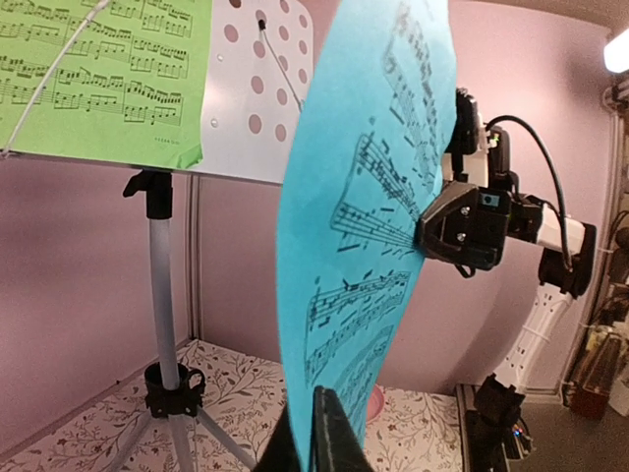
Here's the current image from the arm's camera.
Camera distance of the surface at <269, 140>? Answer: 33.6 cm
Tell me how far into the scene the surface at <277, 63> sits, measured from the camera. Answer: 34.1 cm
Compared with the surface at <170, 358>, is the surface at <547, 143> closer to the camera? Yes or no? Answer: no
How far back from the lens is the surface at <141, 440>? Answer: 46.8 cm
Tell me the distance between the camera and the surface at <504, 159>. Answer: 32.2 cm
